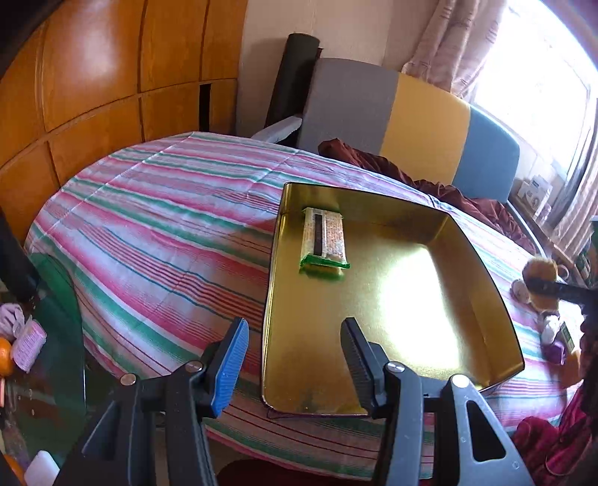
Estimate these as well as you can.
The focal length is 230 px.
Which object lies further away from the lens, the green-and-white snack packet at pixel <323, 239> or the spot at pixel <377, 152>?

spot at pixel <377, 152>

What's the distance to the gold metal tray at pixel <330, 361> from the camera position (centimeters)? Leave out the unit.

18.8

What's the straight distance from the spot at pixel <404, 297> over to the green-and-white snack packet at pixel <323, 239> (centimeters)? Leave out the unit.

12.0

Which is nearer in depth, the spot at pixel <404, 297> or the spot at pixel <150, 337>?

spot at pixel <150, 337>

I want to know how far the spot at pixel <440, 168> is from the camera. In centimeters, please. Leave out the unit.

82.2

Report the point-to-point distance between the spot at pixel <427, 357> and the gold metal tray at pixel <330, 361>. In centimeters, please. Leave out the unit.

10.7

